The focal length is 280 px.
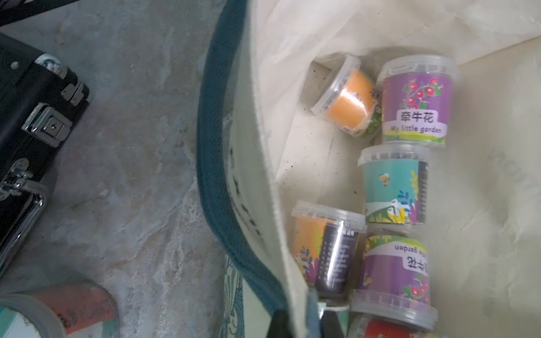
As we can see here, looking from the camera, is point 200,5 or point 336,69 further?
point 200,5

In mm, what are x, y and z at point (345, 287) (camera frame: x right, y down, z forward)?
(69, 100, 252)

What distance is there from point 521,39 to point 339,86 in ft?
0.483

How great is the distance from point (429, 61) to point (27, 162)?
349mm

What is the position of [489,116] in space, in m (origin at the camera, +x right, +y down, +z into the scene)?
(0.193, -0.043, 0.227)

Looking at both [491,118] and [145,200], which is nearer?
[491,118]

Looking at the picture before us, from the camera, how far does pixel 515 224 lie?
0.713ft

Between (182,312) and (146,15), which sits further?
(146,15)

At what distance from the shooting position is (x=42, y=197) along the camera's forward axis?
0.904 ft

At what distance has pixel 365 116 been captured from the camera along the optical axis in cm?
27.8

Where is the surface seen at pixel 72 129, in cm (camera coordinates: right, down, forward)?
(-19.4, -3.7, 30.2)

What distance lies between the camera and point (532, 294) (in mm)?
204

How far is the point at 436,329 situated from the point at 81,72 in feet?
1.388

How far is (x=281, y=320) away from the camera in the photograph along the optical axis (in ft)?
0.286

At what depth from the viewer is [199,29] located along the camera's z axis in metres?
0.339

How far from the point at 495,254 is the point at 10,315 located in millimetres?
351

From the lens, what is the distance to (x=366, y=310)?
0.756ft

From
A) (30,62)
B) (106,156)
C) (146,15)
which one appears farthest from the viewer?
(146,15)

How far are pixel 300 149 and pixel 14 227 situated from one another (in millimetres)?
260

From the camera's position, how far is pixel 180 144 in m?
0.304

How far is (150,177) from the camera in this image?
29.6 centimetres

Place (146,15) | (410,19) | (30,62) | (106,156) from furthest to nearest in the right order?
(146,15)
(106,156)
(30,62)
(410,19)

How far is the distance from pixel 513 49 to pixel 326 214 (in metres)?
0.204
